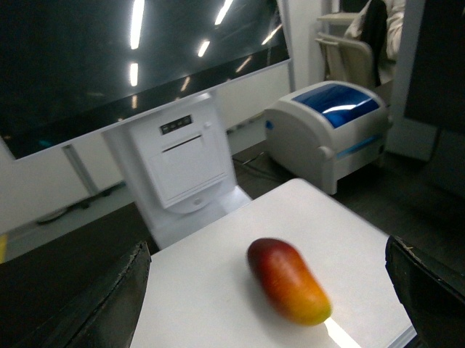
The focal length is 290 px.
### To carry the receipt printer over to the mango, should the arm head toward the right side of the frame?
Yes

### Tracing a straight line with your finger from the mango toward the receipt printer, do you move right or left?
Left

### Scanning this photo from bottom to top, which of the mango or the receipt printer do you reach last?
The receipt printer

